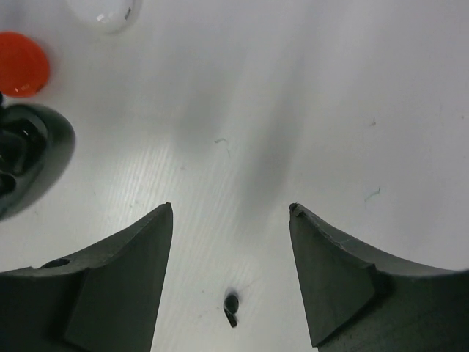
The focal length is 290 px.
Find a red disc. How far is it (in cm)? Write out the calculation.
Pixel: (22, 64)
Endpoints: (24, 35), (24, 97)
Span in pixels = 97 - 35 = 62 px
Physical span ~ 4.6 cm
Depth = focal length * physical span / span in pixels = 290 * 4.6 / 62 = 21.5 cm
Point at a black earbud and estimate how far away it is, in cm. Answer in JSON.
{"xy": [231, 306], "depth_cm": 25.2}
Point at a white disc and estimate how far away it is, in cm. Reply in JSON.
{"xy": [106, 11], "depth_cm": 20.8}
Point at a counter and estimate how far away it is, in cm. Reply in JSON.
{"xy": [330, 88], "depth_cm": 22.8}
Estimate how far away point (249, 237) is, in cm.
25.0
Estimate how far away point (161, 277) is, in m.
0.127
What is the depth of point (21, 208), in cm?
10.4
